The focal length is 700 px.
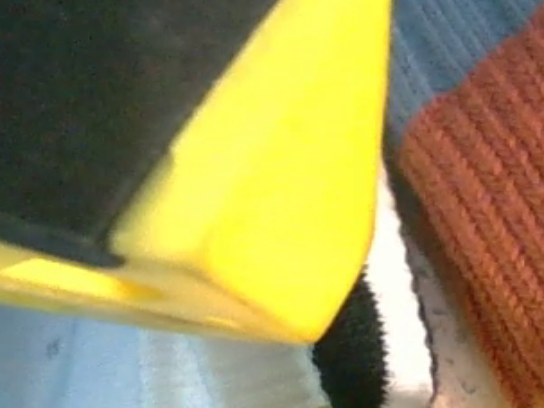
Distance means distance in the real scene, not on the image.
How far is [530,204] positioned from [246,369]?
5.8 centimetres

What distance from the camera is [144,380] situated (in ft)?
0.434

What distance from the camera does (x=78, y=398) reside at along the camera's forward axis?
0.477 ft

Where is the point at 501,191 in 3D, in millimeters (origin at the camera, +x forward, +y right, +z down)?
(82, 28, -2)

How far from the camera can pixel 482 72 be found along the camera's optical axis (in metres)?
0.086

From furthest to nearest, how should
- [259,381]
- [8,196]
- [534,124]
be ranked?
[259,381] → [534,124] → [8,196]

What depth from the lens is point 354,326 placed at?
3.18 inches

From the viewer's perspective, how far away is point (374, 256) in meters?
0.080

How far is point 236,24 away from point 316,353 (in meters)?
0.051

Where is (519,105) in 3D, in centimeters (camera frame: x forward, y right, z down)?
(8.2, 3.0, -1.2)

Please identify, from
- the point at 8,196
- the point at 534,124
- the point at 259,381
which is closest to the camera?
the point at 8,196

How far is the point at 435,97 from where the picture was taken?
3.54 inches

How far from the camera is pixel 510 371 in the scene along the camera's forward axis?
8.4 centimetres

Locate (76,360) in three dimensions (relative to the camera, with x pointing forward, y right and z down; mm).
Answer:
(148, -39, 31)

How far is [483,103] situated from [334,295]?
0.116 ft

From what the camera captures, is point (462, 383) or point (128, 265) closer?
point (128, 265)

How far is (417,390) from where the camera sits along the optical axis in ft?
0.262

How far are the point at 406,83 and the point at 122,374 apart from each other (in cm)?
8.0

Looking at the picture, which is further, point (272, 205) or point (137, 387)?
point (137, 387)

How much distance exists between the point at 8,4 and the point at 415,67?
65 mm

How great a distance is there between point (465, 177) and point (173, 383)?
6.9 cm

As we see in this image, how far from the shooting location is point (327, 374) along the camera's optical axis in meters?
0.084

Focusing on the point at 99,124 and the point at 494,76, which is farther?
the point at 494,76
